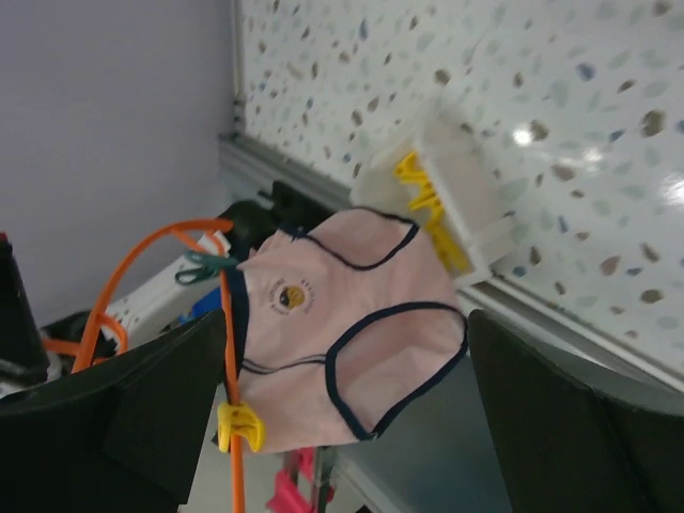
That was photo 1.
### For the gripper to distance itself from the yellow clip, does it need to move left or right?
right

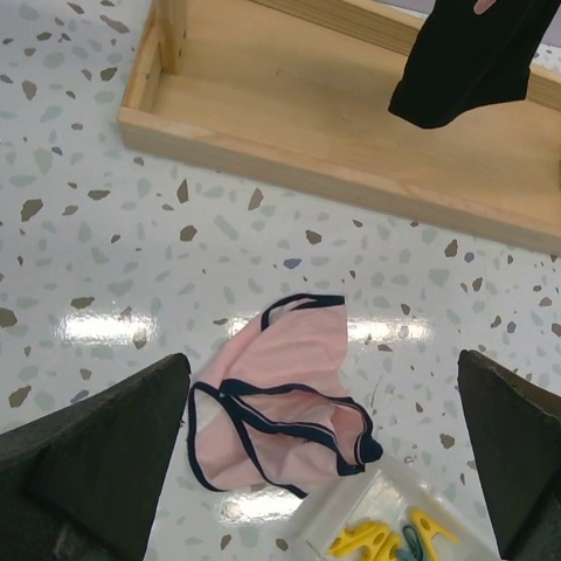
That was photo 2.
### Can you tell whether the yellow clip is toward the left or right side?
right

